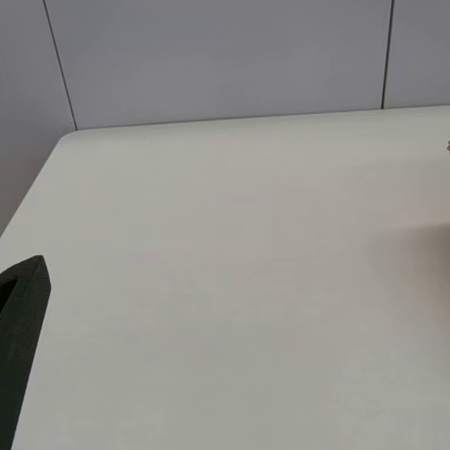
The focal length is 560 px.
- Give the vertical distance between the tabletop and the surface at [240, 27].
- 4.2in
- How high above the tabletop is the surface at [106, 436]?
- 0.0in
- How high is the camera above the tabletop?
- 11.4in
